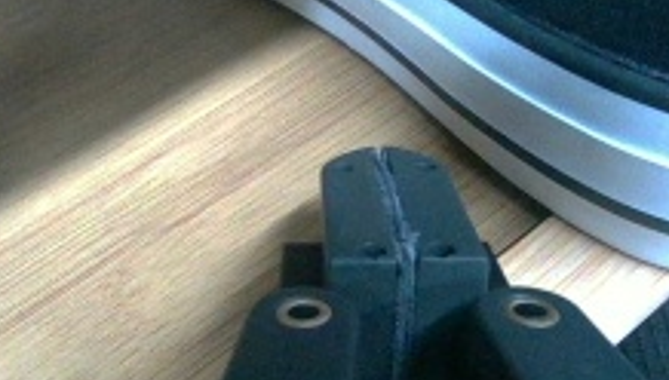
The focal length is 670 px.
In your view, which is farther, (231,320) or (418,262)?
(231,320)

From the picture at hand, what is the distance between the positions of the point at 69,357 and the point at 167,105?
5.5 centimetres

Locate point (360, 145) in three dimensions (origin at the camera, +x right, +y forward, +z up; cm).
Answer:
(0.5, 12.9, 0.9)

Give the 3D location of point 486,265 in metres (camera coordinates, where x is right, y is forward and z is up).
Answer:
(0.018, 0.079, -0.009)

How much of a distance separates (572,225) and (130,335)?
0.081 m

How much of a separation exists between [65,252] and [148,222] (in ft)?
0.052

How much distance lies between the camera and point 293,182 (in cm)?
12.5

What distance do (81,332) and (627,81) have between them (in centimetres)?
9.7

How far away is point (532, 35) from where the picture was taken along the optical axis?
11.0 cm

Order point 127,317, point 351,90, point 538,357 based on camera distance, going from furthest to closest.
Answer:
point 351,90, point 127,317, point 538,357

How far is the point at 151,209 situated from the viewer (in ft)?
0.405

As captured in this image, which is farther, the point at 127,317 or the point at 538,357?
the point at 127,317

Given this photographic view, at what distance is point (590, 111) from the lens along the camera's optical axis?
109 mm

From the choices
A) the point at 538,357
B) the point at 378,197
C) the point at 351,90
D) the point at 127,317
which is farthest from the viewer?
the point at 351,90

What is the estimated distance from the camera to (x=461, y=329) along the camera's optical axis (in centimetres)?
7.8

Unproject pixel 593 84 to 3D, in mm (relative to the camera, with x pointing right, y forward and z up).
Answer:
(41, 106, 17)

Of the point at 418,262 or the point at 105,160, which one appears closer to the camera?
the point at 418,262

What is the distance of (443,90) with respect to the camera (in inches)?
5.00

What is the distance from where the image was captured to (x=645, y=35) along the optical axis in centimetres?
10.4

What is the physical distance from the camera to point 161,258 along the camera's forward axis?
11.8 centimetres

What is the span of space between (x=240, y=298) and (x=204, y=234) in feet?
0.049

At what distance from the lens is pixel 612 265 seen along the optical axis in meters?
0.120

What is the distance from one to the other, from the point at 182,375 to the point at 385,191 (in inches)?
1.75
